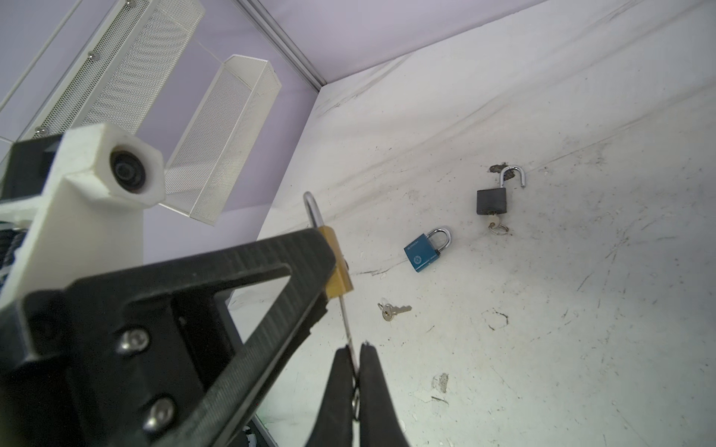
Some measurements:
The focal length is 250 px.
Measured from the camera, what are the coordinates of the key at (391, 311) along x right, y down, z forward? Please use millimetres. (51, 120, 340)
Determine the 3D coordinates of the blue padlock in the camera frame, defined as x right, y down, z forward, and express them in millimetres. (89, 44, 331)
